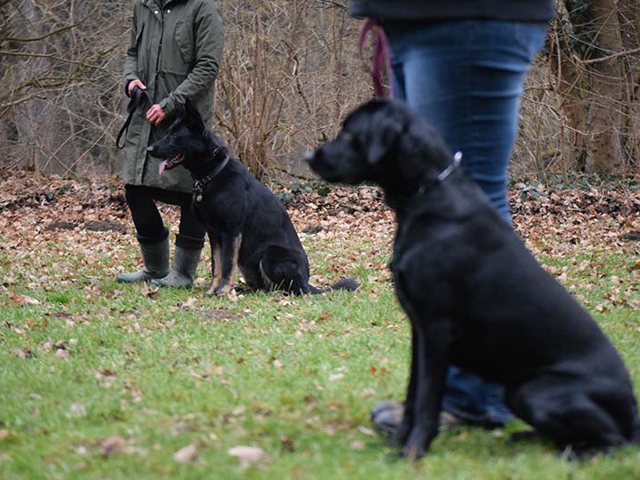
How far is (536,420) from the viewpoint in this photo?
5.96 m

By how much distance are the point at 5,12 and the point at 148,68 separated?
22.0 m

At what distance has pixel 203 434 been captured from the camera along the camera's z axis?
686 cm

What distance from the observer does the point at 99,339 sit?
11.2m

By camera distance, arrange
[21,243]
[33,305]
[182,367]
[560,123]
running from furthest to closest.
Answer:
[560,123] → [21,243] → [33,305] → [182,367]

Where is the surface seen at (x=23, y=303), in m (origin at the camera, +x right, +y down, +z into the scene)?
(-2.54, 0.55, 13.86)

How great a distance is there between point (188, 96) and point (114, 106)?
20411 millimetres

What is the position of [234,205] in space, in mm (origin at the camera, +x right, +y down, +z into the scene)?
(-771, -313, 14539)

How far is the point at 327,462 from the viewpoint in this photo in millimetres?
6133

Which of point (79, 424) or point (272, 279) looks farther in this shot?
point (272, 279)

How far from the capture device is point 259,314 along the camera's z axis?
1282 centimetres

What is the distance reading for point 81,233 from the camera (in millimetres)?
24268

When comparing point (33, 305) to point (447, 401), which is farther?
point (33, 305)

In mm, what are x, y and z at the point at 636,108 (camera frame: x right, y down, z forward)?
(6016, -2494, 30618)

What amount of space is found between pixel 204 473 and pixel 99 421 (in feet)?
5.91

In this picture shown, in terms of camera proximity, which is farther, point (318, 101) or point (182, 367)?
point (318, 101)

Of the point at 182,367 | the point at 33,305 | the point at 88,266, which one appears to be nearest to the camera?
the point at 182,367

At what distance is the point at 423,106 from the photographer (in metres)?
6.74

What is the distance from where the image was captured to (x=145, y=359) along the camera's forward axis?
400 inches

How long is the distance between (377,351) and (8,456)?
3946 millimetres

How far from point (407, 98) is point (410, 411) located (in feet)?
4.61

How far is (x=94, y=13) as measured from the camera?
33044mm

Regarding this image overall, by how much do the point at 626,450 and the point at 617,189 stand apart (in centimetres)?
2266
